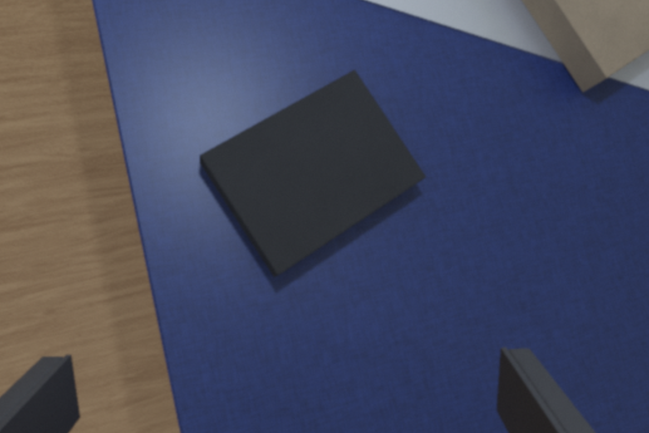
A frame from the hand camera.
how far should the hand go to the side and up or down to be in front of the spot at (353, 124)
0.032 m right and 0.040 m up.

Please find the distance between the box at (311, 171) and the gripper's fingertips.
0.285 m, roughly.

Lateral shift needed to align the end effector with the spot at (214, 215)?
Estimate: 0.075 m left.

